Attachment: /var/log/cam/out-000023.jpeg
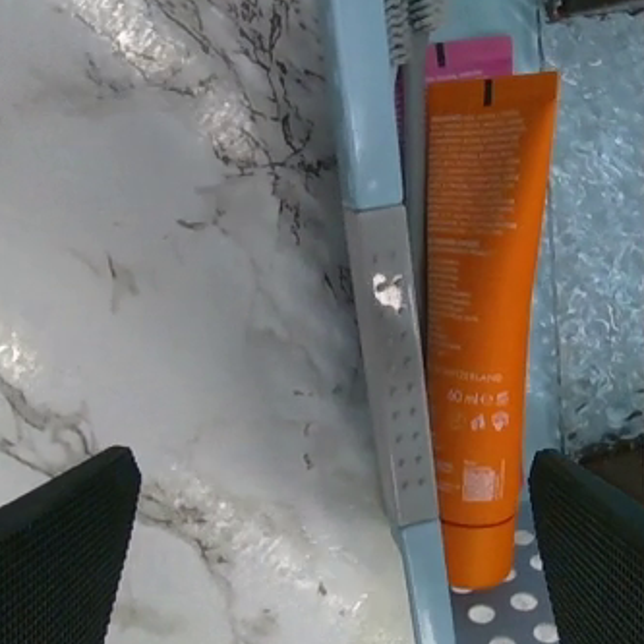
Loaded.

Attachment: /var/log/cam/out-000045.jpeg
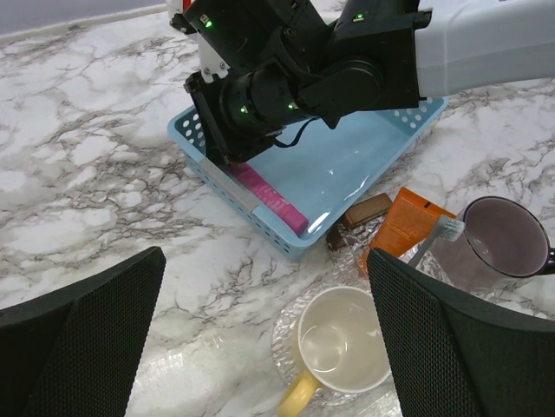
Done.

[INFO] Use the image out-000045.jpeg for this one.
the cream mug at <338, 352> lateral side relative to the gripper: right
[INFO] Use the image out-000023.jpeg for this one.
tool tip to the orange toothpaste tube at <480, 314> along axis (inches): 2.6
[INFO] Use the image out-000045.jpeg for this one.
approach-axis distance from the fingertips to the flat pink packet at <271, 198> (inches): 7.6
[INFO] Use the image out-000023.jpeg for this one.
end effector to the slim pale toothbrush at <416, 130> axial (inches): 4.6
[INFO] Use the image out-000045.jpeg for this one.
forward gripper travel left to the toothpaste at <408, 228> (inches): 3.7
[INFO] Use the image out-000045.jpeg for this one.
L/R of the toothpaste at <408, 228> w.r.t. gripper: right
